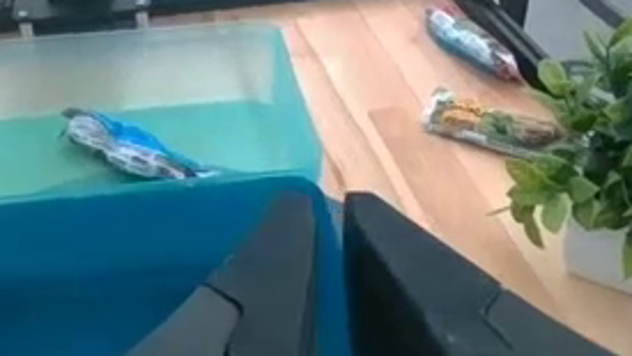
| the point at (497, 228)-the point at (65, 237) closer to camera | point at (65, 237) |
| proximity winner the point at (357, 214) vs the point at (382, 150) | point at (357, 214) |
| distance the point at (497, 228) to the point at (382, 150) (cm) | 10.5 |
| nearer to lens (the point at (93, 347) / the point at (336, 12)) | point at (93, 347) |
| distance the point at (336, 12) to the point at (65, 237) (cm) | 39.4 |
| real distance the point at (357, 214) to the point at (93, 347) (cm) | 35.9 |
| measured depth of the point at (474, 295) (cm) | 7.5 |
